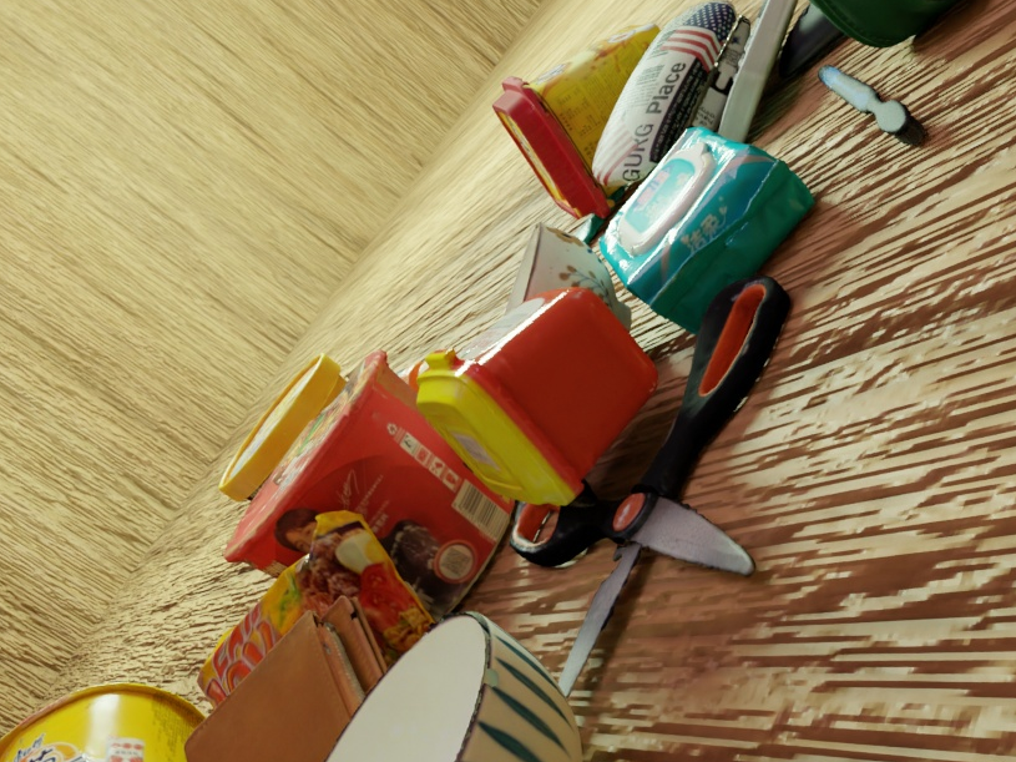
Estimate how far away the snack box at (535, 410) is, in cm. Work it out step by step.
Endpoints: (463, 462), (621, 323)
True size ≈ 9.2 cm
Apparent size = √((621 - 463)² + (462 - 323)²) = 210 px
Focal length ≈ 1140 px
Depth = focal length · true size / apparent size = 1140 · 9.2 / 210 = 49.9 cm
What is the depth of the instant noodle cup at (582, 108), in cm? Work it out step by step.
Endpoints: (601, 40), (601, 219)
True size ≈ 13.2 cm
Apparent size = 219 - 40 = 179 px
Depth = focal length · true size / apparent size = 1140 · 13.2 / 179 = 84.1 cm
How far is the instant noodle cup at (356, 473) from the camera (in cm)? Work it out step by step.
Endpoints: (386, 354), (228, 562)
True size ≈ 14.2 cm
Apparent size = √((386 - 228)² + (562 - 354)²) = 261 px
Depth = focal length · true size / apparent size = 1140 · 14.2 / 261 = 62.0 cm
